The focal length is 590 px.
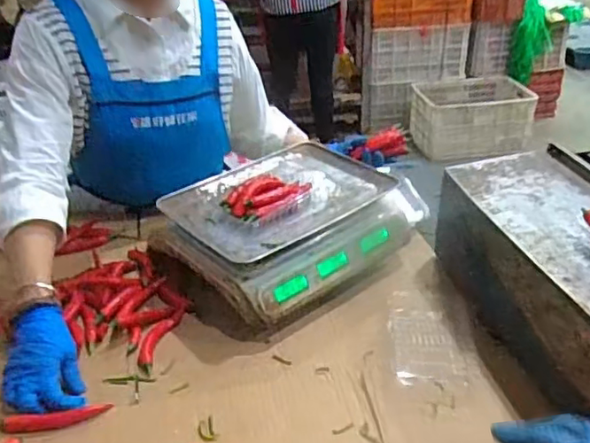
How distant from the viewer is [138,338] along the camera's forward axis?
82.5 cm

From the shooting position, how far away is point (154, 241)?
3.127ft

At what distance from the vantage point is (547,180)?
84.9 cm

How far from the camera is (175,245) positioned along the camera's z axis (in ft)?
2.997

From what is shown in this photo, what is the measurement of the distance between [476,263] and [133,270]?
1.815ft

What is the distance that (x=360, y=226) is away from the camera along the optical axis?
2.972 feet

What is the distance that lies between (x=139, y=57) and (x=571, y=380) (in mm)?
783

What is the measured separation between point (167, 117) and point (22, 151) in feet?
0.825

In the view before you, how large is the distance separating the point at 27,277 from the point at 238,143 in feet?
1.909

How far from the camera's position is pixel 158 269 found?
98.5 centimetres

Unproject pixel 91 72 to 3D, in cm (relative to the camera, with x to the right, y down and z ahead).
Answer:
(-32.2, -23.6, 92.9)

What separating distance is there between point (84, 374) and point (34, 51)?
1.590 feet

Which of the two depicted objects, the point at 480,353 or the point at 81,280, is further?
the point at 81,280

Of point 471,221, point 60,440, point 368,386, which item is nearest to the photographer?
point 60,440

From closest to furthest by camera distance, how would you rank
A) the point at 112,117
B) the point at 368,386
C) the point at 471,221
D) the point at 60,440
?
the point at 60,440
the point at 368,386
the point at 471,221
the point at 112,117

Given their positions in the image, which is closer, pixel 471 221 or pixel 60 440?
pixel 60 440

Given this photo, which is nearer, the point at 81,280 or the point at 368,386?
the point at 368,386

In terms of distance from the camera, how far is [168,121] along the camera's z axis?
1.014 meters

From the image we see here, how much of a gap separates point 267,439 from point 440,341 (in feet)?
0.898

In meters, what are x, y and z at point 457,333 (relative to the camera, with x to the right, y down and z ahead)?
(0.225, 0.155, 0.814)

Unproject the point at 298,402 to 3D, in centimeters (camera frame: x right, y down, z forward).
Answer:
(0.4, 22.5, 72.8)

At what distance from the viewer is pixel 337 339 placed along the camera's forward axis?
0.832 meters

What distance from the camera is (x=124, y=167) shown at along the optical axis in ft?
3.468
